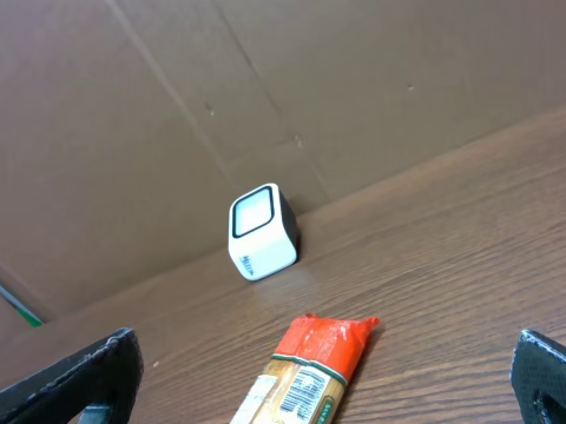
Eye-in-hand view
claw alignment to the orange-ended packet (millimeters) ... left: 23 and down: 179
fingers to the orange-ended packet forward along the tool axis (millimeters) ... 137
